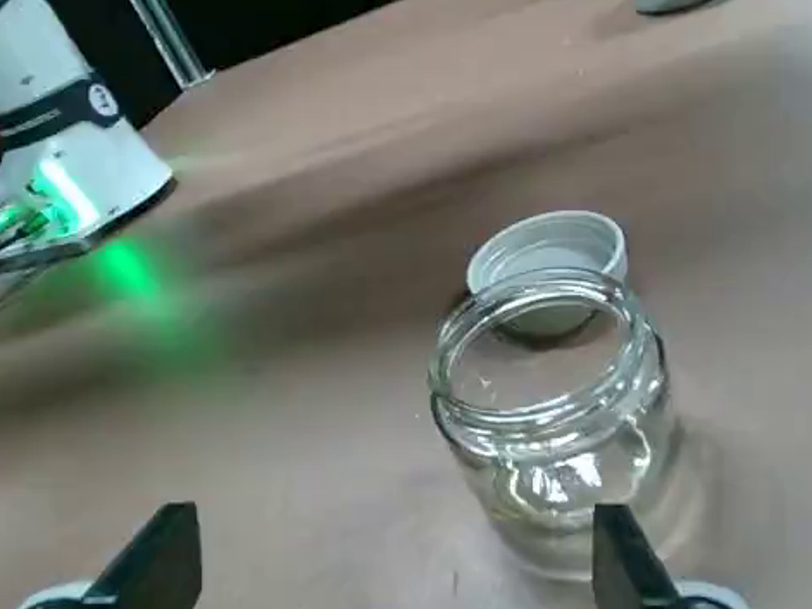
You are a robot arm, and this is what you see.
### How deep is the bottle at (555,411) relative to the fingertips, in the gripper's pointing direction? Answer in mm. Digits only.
80

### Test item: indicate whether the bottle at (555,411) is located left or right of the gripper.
right

